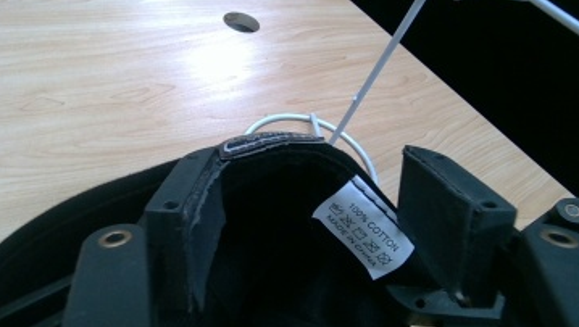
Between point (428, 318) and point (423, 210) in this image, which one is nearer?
point (423, 210)

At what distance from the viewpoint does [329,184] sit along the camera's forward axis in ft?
0.42

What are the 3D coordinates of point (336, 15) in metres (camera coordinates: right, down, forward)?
(0.074, -0.237, 0.555)

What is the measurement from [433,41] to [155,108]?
96.9 centimetres

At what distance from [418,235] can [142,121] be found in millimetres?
265

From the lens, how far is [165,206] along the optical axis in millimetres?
70

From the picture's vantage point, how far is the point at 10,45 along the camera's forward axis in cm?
31.0

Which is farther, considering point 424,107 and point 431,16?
point 431,16

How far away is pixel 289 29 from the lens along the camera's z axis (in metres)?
0.48

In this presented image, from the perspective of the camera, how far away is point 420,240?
0.11 metres

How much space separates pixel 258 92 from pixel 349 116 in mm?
130

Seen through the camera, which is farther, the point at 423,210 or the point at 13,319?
the point at 423,210

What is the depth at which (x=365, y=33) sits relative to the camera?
1.795ft

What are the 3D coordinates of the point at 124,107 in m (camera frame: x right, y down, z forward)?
(-0.148, -0.051, 0.307)

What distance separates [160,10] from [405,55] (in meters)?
0.36

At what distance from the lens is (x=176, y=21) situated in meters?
0.41

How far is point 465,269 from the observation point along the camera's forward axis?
81 millimetres

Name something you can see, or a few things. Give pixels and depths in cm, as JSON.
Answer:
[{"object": "white care label", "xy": [363, 231], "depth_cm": 12.5}]
